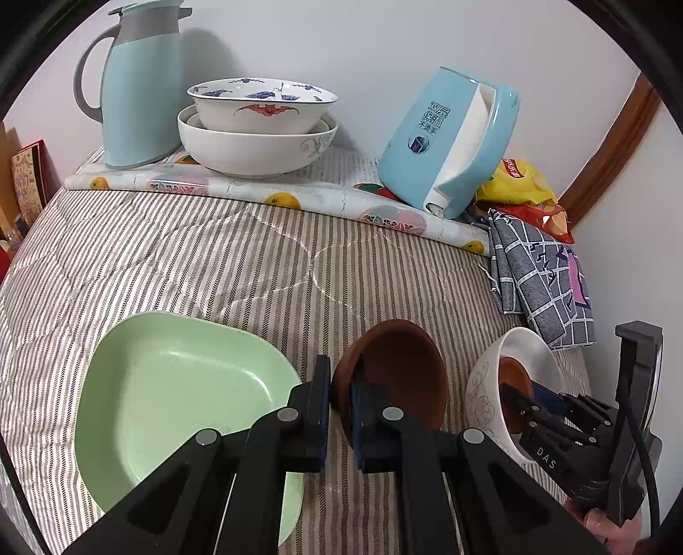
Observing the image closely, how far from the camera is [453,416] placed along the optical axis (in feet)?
0.650

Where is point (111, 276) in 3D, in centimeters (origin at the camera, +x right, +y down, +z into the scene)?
(-20.6, -1.8, 17.3)

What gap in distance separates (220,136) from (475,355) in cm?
32.7

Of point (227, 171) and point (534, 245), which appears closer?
point (227, 171)

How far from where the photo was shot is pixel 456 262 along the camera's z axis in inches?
12.07

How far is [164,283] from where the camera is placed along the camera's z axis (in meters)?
0.188

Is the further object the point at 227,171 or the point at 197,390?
the point at 227,171

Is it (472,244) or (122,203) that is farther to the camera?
(472,244)

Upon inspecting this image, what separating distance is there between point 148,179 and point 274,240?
174 mm

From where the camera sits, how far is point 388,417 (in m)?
0.073

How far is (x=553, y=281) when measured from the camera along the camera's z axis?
11.81 inches

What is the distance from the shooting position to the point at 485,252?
1.043 ft

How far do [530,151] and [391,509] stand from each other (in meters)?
0.616

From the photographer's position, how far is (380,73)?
0.285m

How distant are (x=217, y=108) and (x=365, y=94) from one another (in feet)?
0.801

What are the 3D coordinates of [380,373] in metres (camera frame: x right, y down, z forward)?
(0.022, 0.040, 0.131)

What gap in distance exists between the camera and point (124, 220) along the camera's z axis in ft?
0.665

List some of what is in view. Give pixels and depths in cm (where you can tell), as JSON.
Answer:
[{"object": "white bowl", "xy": [529, 354], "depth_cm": 20.4}, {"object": "brown bowl", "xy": [397, 367], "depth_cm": 13.1}, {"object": "blue kettle", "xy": [448, 141], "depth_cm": 24.8}, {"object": "green plate", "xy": [171, 393], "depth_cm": 13.7}, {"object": "teal jug", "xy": [137, 86]}, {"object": "fruit-print mat", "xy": [299, 199], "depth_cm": 25.8}]
